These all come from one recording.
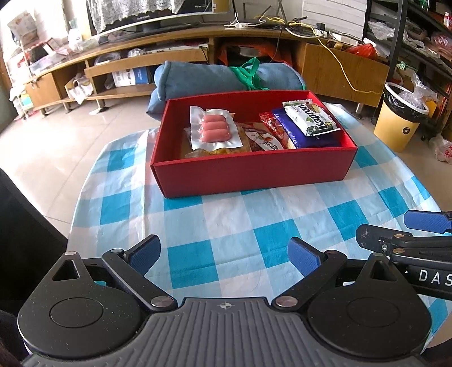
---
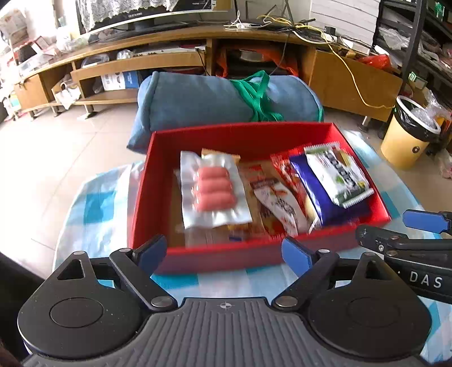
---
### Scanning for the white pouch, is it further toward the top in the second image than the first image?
no

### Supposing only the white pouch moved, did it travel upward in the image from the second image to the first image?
yes

